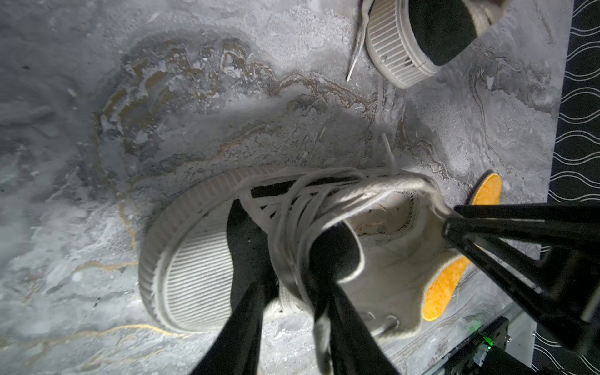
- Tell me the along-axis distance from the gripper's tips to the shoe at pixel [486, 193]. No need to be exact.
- Roughly 21 cm ahead of the tips.
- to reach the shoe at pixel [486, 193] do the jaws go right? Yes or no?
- Yes.
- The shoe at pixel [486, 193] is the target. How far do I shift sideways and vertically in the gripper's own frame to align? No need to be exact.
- The gripper should go 29 cm right and 8 cm down.
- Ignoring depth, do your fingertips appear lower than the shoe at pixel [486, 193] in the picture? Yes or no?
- Yes.
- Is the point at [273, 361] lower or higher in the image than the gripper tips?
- In the image, the point at [273, 361] appears lower than the gripper tips.
